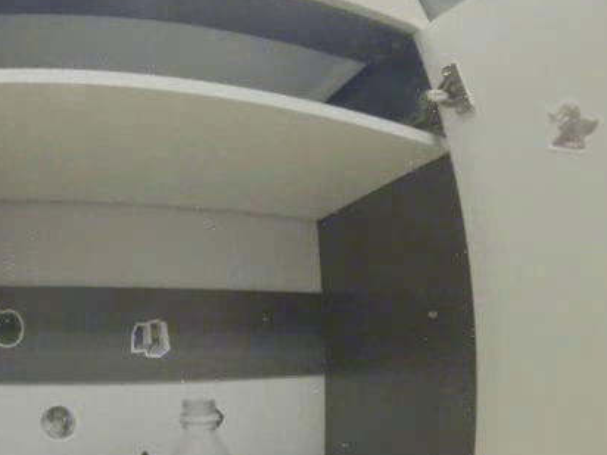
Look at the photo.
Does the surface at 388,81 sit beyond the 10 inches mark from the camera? yep
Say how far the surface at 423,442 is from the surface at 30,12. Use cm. 64 centimetres
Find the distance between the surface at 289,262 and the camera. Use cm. 62 centimetres
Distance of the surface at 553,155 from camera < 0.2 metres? nope
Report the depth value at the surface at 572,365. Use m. 0.29 metres
